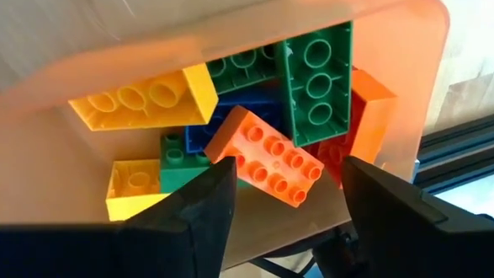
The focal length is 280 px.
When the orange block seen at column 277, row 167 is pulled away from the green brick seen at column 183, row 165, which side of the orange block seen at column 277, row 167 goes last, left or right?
left

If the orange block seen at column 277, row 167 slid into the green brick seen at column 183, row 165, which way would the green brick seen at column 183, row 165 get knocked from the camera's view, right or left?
left

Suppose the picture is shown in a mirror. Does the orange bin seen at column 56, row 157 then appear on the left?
no

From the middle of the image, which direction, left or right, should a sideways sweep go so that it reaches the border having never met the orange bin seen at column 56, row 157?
right

